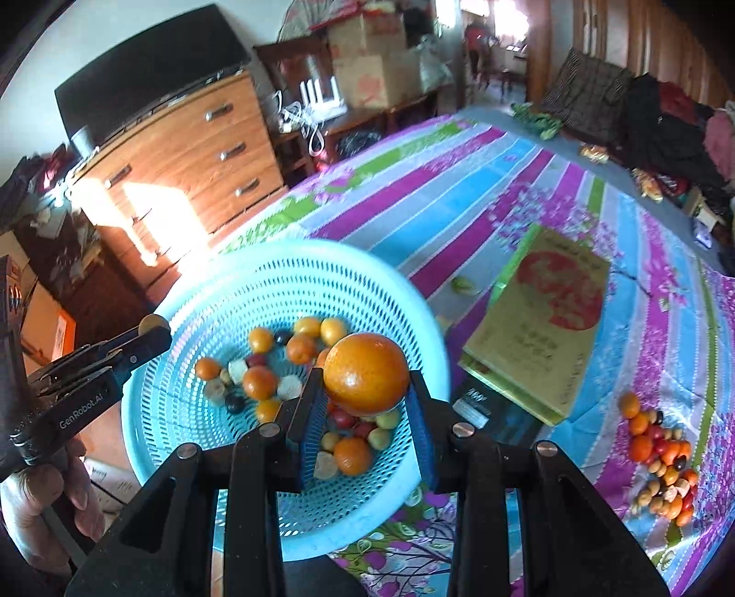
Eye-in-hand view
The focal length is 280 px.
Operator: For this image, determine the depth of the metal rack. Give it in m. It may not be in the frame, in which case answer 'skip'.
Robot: skip
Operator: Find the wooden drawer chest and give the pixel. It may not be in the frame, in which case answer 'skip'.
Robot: (193, 152)
